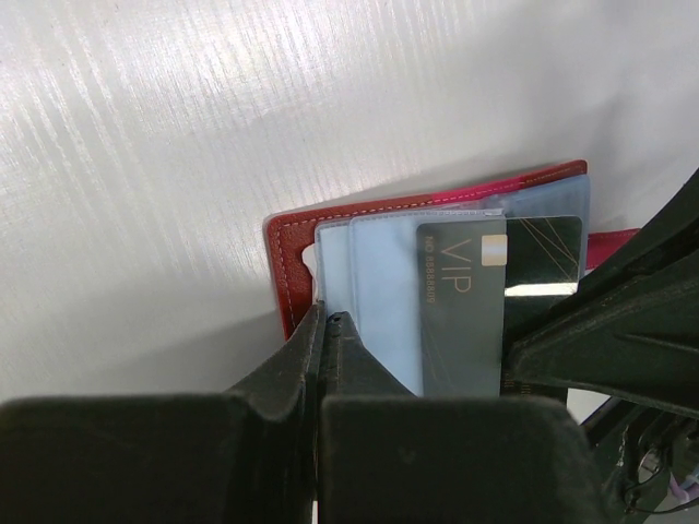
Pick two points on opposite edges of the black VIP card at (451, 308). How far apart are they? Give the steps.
Physical span ≈ 2.9 cm
Edges: (421, 308), (502, 308)
Span in the image = 502 - 421 = 81 px
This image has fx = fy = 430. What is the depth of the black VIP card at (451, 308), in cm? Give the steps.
Distance = focal length * physical span / span in the image = 430 * 2.9 / 81 = 15.4 cm
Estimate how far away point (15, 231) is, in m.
0.10
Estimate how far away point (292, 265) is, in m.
0.14
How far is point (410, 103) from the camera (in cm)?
15.5
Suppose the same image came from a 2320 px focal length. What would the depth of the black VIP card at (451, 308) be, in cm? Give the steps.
Distance = focal length * physical span / span in the image = 2320 * 2.9 / 81 = 83.1 cm
